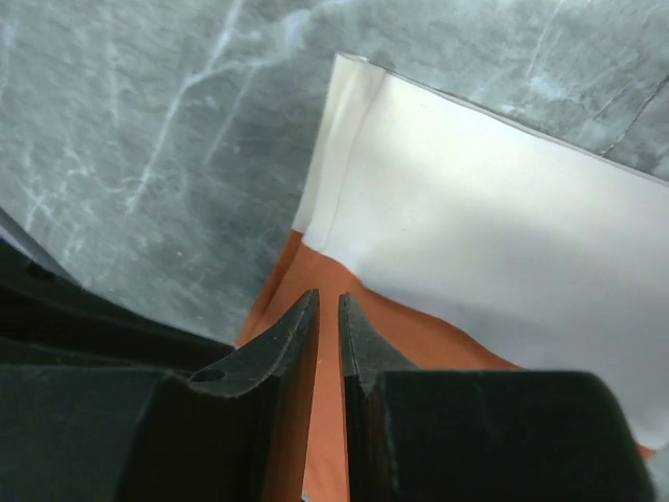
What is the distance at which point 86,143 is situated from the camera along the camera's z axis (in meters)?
0.256

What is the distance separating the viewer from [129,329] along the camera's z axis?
0.149 meters

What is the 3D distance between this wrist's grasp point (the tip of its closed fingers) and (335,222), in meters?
0.040

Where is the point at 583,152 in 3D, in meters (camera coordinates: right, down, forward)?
(0.070, -0.028, 0.118)

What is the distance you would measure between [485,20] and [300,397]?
0.118 m

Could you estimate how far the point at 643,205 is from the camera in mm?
115

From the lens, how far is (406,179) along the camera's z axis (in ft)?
0.494

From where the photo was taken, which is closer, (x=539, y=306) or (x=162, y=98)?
(x=539, y=306)

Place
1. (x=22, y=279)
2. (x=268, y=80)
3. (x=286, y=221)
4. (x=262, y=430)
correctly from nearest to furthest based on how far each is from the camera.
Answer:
(x=262, y=430)
(x=22, y=279)
(x=268, y=80)
(x=286, y=221)

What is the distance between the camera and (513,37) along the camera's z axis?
0.117m

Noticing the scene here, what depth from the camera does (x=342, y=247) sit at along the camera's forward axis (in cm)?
17.8

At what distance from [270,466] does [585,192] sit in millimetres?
113

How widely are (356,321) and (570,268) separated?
0.244 feet

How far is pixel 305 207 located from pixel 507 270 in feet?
0.284

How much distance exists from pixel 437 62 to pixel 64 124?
0.248m

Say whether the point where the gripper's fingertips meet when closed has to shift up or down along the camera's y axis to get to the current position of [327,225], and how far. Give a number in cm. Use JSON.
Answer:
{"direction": "up", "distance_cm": 2.9}

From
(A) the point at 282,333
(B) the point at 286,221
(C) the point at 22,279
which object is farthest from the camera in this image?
(B) the point at 286,221

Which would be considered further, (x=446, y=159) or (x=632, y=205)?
(x=446, y=159)

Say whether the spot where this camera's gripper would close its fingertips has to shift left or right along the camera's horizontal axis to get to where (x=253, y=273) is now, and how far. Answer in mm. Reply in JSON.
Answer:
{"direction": "left", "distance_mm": 41}

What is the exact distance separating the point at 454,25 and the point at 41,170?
31.5cm

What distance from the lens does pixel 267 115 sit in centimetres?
17.3

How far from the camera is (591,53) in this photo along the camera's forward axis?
10.9cm

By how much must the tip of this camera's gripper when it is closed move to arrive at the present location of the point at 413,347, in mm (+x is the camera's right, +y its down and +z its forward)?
(35, 23, 23)

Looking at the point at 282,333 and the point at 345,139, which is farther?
the point at 345,139

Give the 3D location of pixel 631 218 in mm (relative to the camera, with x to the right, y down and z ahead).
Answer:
(84, -9, 118)

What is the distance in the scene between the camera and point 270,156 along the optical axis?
181 mm

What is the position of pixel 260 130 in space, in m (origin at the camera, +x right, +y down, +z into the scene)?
(-0.035, -0.051, 0.178)
